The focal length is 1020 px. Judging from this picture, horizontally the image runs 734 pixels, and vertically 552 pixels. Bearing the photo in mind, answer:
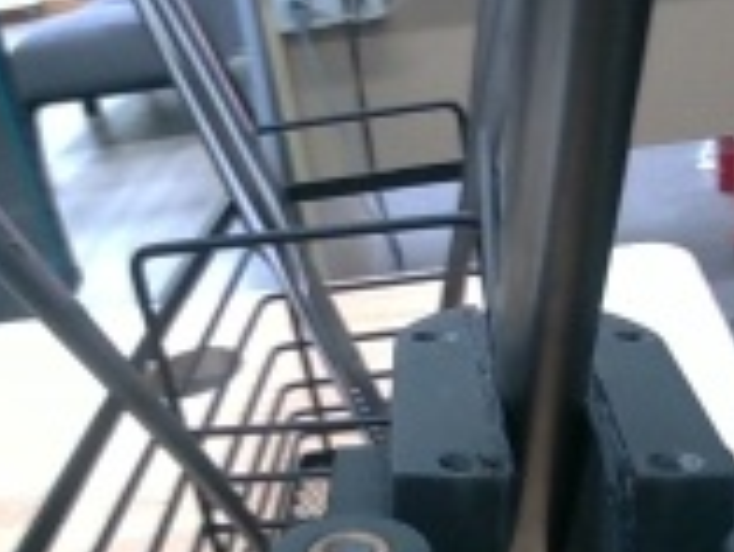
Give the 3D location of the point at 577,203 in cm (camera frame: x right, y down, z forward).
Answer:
(1.6, -0.5, 7.7)

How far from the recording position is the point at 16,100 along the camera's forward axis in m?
2.081

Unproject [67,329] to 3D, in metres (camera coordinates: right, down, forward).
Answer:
(-0.056, 0.010, 0.196)

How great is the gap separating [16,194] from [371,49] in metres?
0.829

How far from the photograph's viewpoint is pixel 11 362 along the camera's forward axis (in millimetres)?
543

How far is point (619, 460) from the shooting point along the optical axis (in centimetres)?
8.0

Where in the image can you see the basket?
(222, 353)

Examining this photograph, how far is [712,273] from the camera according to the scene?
192.4 centimetres

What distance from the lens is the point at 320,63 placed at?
1.648 m

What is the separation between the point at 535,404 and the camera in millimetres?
87

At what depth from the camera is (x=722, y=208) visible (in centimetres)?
220.0

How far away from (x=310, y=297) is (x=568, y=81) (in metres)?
0.230

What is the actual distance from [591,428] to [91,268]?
252.1cm

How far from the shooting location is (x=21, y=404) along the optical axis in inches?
19.52

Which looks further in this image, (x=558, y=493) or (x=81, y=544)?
(x=81, y=544)

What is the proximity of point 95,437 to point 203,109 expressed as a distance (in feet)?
0.424
